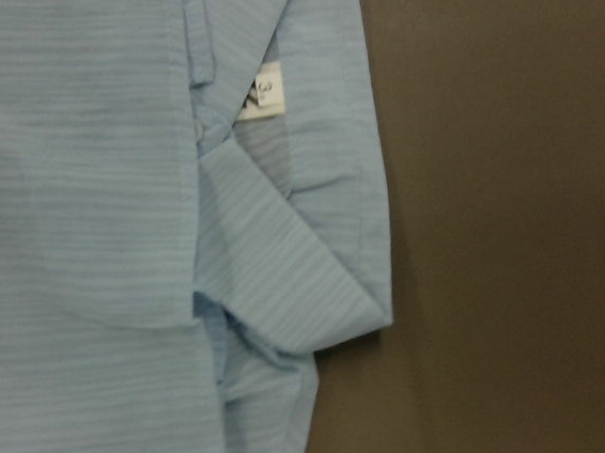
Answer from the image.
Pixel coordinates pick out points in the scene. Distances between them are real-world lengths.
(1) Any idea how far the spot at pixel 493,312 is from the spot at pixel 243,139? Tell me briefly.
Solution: ~137mm
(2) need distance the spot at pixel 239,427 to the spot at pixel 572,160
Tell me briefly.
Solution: ~193mm
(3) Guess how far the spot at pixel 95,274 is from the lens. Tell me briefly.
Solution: Maybe 213mm.
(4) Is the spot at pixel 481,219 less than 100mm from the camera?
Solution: No
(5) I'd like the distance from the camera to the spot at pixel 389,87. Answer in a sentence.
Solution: It's roughly 228mm from the lens.
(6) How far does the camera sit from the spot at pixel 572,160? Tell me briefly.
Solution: Around 231mm.
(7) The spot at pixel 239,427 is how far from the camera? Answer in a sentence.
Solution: It's 214mm away.
